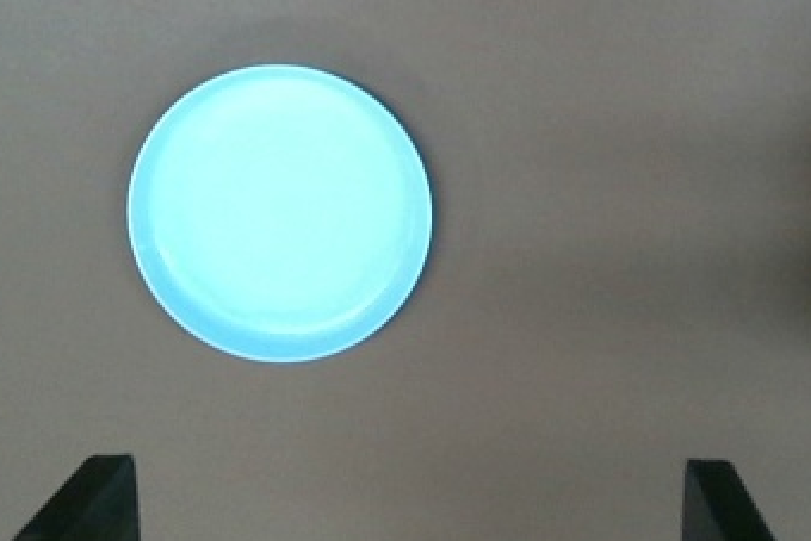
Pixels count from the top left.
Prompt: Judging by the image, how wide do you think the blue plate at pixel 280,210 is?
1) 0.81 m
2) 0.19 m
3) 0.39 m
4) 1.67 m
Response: 2

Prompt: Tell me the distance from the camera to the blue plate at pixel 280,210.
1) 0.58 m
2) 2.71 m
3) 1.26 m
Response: 1

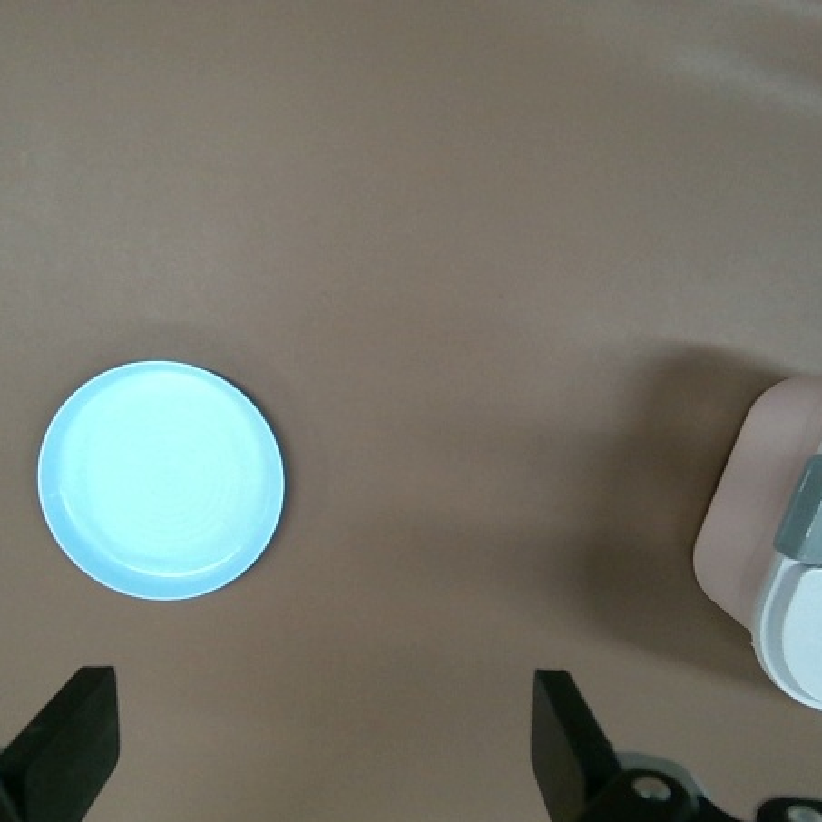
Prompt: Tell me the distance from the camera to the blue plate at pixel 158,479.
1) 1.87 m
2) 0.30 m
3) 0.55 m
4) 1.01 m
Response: 3

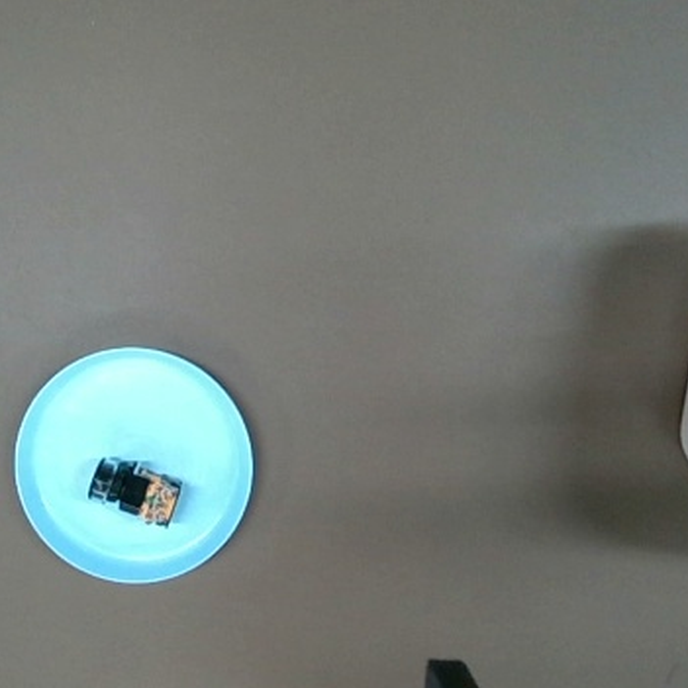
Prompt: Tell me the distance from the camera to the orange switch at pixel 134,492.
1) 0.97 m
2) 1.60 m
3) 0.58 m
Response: 3

